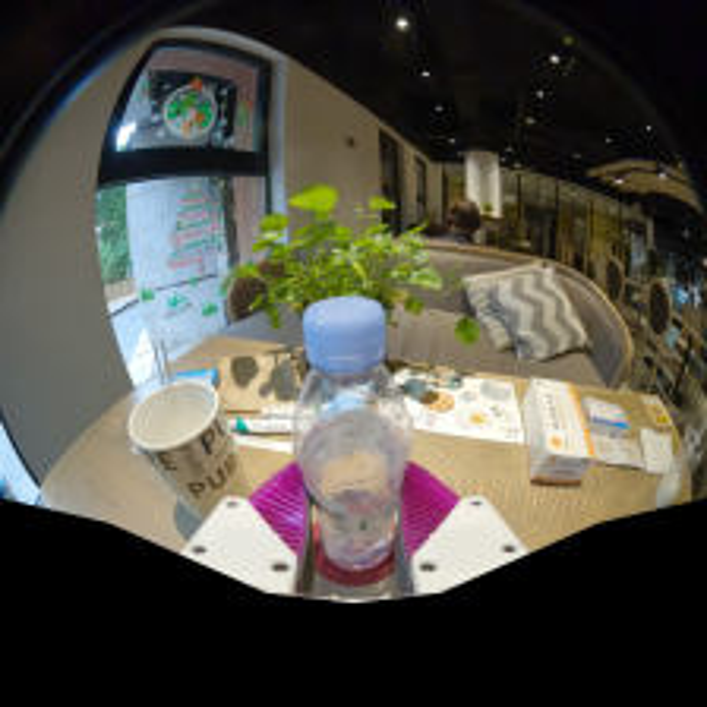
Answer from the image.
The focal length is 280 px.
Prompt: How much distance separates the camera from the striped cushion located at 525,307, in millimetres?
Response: 948

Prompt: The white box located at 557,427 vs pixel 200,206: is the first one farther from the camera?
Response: No

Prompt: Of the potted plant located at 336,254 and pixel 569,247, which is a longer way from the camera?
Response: pixel 569,247

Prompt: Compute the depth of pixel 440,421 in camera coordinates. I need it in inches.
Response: 14.1

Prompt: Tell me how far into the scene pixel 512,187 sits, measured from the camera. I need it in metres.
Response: 3.963

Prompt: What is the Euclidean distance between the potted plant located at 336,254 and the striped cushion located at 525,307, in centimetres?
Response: 93.6

